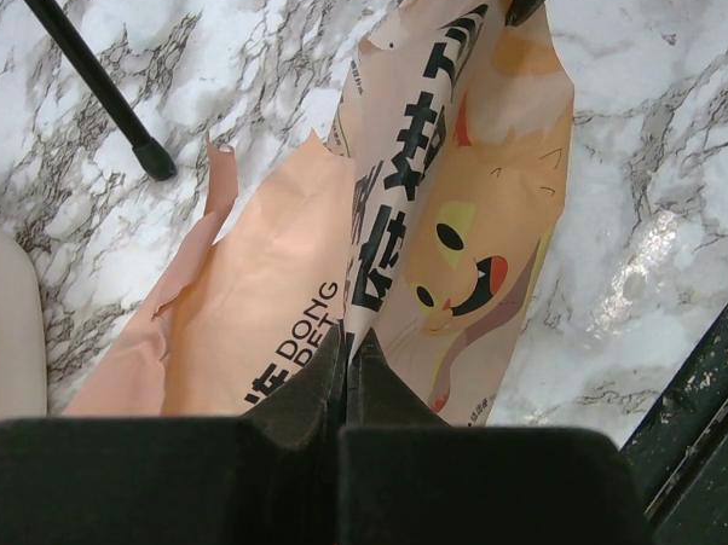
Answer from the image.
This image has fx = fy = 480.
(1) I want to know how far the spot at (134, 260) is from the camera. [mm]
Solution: I'd estimate 317 millimetres.
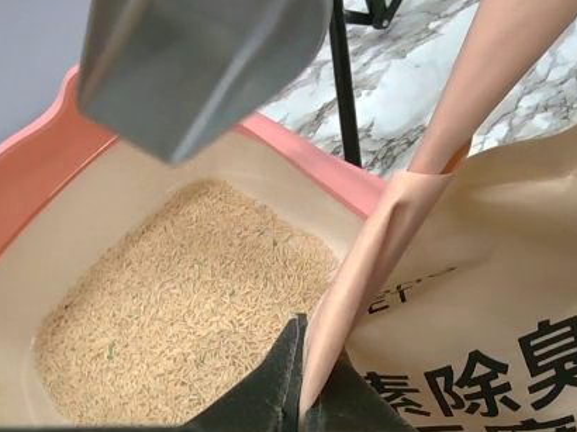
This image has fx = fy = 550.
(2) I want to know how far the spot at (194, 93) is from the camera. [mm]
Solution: I'd estimate 255 millimetres.
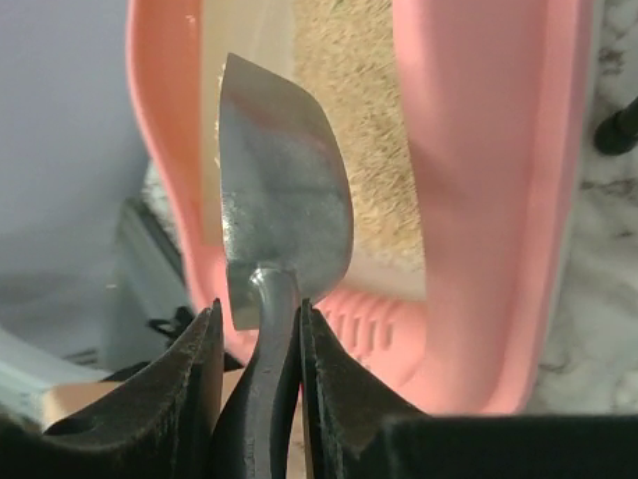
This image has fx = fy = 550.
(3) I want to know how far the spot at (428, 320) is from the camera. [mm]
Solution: I'd estimate 243 millimetres.
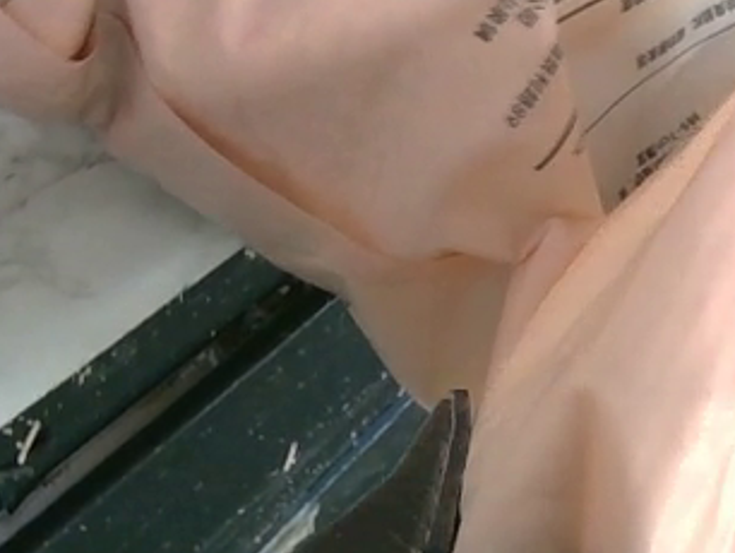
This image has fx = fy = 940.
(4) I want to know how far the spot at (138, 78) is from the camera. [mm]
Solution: I'd estimate 189 millimetres.
